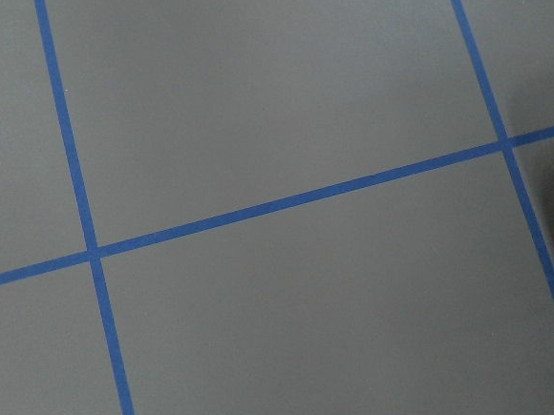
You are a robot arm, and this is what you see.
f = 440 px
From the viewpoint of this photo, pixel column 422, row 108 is 43.1cm away.
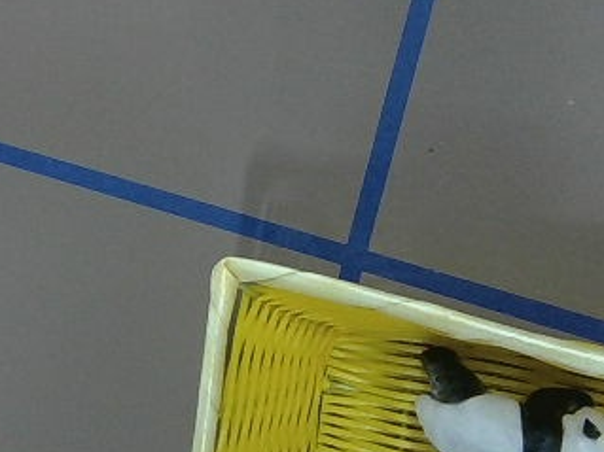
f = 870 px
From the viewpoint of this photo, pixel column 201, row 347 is 43.2cm away.
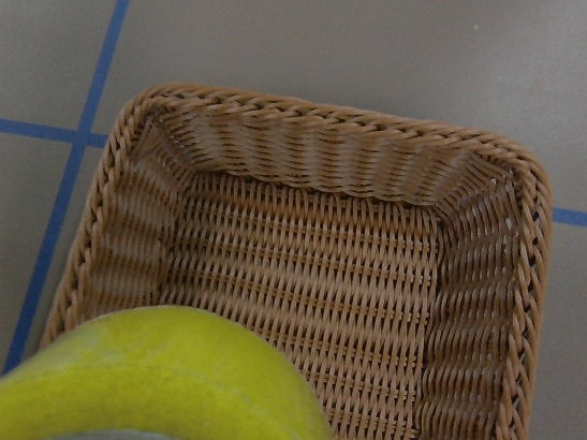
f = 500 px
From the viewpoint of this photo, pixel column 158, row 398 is 10.9cm away.
